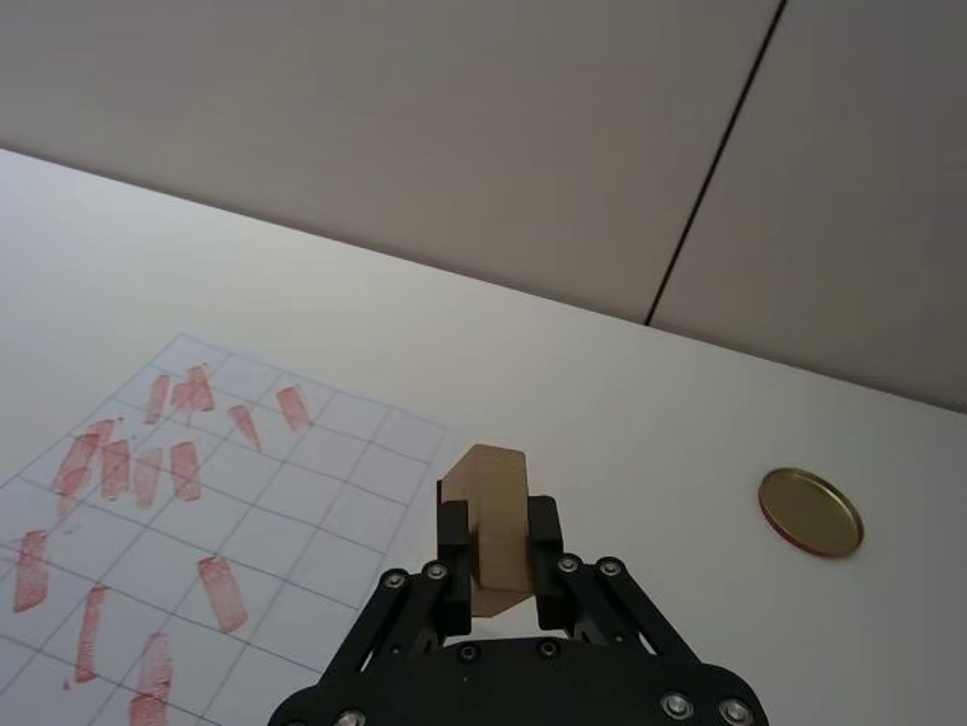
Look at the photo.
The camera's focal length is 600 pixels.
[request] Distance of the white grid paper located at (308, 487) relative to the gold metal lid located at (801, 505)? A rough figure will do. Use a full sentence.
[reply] Measured point to point, the gold metal lid located at (801, 505) and the white grid paper located at (308, 487) are 32 cm apart.
